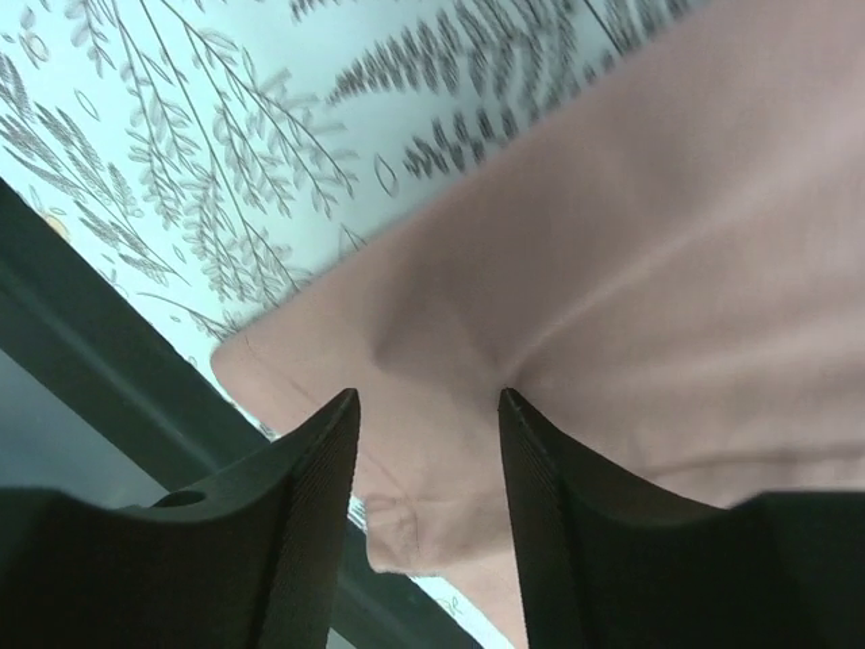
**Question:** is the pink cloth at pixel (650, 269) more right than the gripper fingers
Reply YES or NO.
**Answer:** YES

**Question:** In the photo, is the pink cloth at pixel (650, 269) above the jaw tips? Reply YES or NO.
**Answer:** YES

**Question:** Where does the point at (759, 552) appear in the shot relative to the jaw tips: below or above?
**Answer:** below

